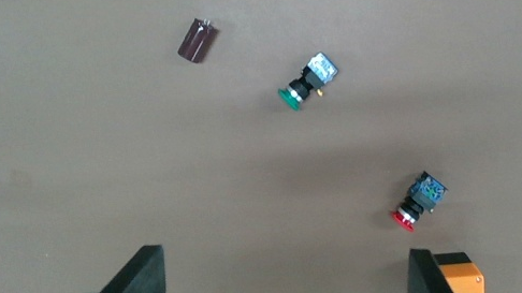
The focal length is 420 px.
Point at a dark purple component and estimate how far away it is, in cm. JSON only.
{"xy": [201, 34], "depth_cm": 52.3}
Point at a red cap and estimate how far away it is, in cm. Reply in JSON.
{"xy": [404, 222], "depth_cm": 56.2}
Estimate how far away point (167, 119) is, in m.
0.56
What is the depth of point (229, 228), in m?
0.59
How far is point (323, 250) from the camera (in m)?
0.59
